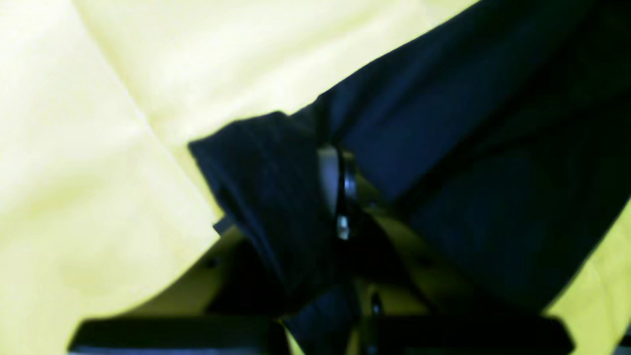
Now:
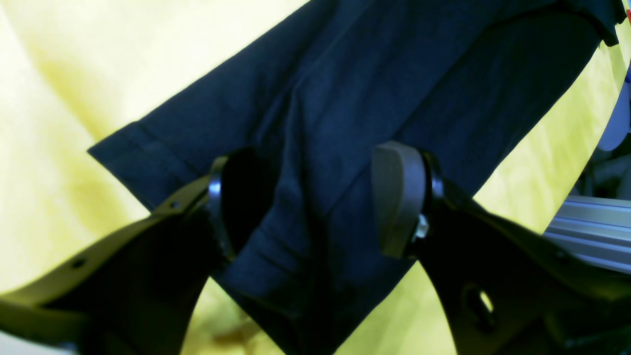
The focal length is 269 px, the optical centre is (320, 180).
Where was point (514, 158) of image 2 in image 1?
[612, 247]
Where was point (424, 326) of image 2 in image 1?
out of view
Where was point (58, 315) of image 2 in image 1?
on the gripper
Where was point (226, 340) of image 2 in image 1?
out of view
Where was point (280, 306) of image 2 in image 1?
out of view
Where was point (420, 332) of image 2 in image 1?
out of view
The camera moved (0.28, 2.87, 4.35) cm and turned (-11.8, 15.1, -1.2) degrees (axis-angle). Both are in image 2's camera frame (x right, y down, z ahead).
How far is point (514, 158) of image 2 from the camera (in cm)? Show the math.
Same point in image 1: (612, 247)
Lens distortion: too large to triangulate
Depth: about 24.0 cm
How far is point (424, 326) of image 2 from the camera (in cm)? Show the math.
Same point in image 1: out of view, so can't triangulate
Depth: about 19.6 cm
